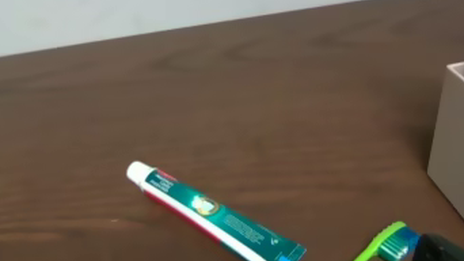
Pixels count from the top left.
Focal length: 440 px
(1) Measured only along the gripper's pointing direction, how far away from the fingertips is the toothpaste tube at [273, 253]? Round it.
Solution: Moving straight along its axis, the tool tip reaches the level of the toothpaste tube at [273, 253] after 13 centimeters.
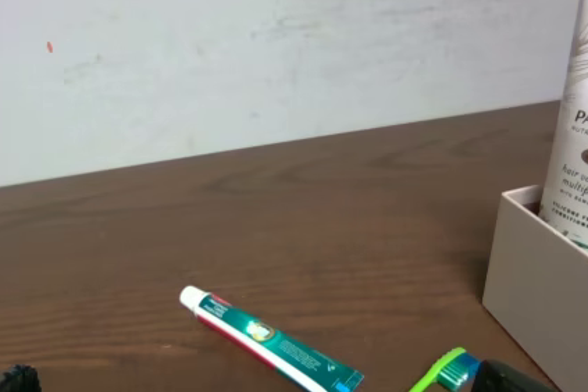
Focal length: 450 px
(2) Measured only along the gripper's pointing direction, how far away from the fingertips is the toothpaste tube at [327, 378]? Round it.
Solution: Moving straight along its axis, the tool tip reaches the level of the toothpaste tube at [327, 378] after 14 centimeters.
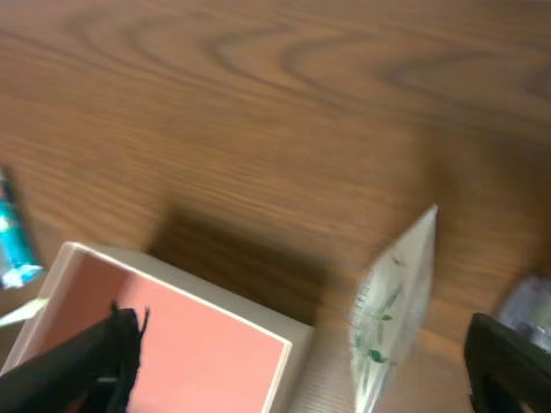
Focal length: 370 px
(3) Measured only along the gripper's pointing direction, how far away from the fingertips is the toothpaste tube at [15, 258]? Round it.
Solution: Moving straight along its axis, the tool tip reaches the level of the toothpaste tube at [15, 258] after 26 centimeters.
